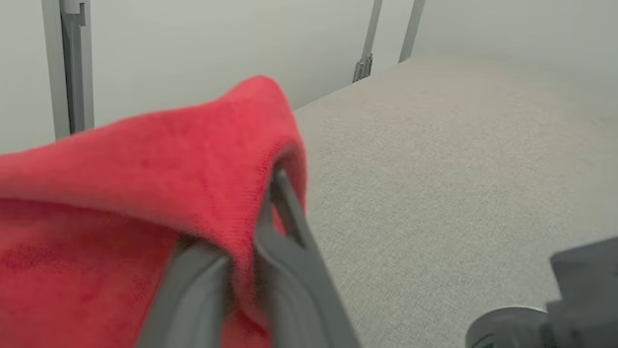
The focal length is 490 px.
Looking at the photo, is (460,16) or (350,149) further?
(460,16)

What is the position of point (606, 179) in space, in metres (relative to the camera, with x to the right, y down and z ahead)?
(0.412, 0.007, 0.706)

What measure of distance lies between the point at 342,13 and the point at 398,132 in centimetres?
71.5

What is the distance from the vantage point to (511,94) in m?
0.950

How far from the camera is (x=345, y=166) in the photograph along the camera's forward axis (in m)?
0.615

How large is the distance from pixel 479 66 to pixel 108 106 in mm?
827

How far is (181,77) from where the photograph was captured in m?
0.879

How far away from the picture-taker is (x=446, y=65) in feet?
3.693

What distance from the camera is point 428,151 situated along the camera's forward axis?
26.77 inches

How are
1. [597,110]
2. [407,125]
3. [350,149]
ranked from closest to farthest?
[350,149] → [407,125] → [597,110]

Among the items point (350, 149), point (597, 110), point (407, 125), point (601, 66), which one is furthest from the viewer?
point (601, 66)

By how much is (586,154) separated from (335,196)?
445mm

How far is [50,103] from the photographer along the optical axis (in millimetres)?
662

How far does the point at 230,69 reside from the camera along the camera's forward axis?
39.05 inches

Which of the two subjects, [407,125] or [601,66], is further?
[601,66]

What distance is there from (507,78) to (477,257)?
2.267ft

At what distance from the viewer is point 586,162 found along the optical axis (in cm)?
73.9

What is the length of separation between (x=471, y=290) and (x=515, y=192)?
205mm

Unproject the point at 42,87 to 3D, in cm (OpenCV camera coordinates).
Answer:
(-37.9, -12.3, 64.0)

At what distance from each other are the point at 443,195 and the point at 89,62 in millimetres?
536

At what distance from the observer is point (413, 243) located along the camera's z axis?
50.4 centimetres

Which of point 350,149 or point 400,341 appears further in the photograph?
point 350,149

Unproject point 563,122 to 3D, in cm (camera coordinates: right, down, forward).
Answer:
(43.0, -8.8, 85.3)
